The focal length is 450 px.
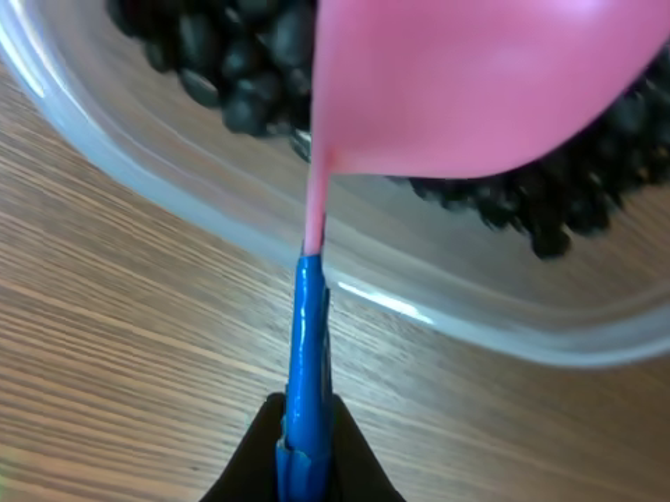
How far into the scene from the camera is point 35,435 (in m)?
0.209

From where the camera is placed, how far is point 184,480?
24.5 cm

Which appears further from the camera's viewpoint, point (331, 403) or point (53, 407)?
point (53, 407)

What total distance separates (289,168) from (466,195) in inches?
2.35

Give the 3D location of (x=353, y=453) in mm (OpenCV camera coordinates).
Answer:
(3, 30, 67)

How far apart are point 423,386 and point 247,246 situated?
0.385 feet

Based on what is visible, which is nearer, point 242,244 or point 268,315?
point 242,244

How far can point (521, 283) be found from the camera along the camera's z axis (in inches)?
7.60

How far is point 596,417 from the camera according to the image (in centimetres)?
25.8

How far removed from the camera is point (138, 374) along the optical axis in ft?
0.641

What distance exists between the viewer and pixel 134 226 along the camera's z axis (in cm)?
15.5

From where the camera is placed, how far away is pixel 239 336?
0.190 m

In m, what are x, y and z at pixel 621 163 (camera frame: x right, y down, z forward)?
(0.072, -0.022, 0.118)

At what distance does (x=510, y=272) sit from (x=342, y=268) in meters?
0.070

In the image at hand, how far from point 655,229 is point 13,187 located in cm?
23.7

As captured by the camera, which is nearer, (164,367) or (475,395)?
(164,367)

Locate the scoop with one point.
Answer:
(478, 84)

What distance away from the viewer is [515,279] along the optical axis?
0.192m
